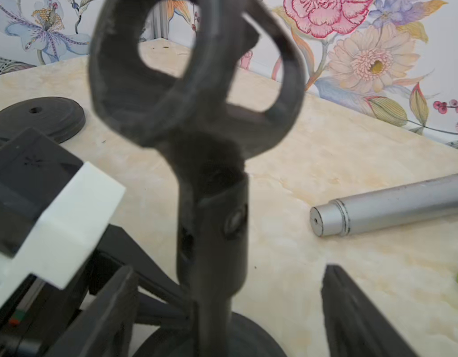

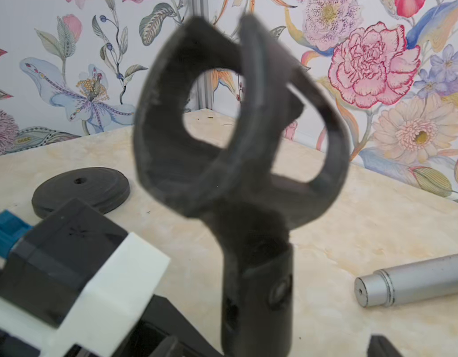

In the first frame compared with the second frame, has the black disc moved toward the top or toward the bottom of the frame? Toward the top.
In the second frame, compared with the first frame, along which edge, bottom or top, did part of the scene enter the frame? Top.
